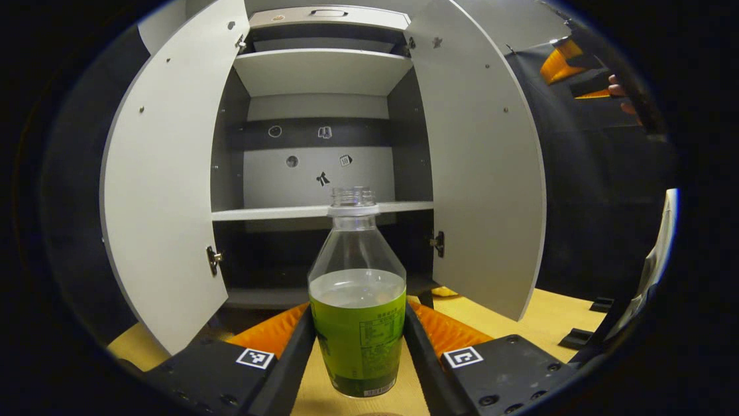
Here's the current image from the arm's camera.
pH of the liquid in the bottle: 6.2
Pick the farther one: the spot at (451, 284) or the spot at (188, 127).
It would be the spot at (451, 284).
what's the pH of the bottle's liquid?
The pH of the liquid is 6.2.
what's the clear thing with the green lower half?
It's a plastic bottle with a green label and no cap on.
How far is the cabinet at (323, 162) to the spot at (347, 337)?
Looks like 62.0 cm.
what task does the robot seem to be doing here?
It seems to be holding a bottle in front of an open cabinet, probably to put it on a shelf.
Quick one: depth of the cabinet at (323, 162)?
About 65.0 cm from the camera.
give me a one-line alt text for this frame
Fisheye wrist view of a gripper with an object in its jaws, facing a white cupboard with its doors open.
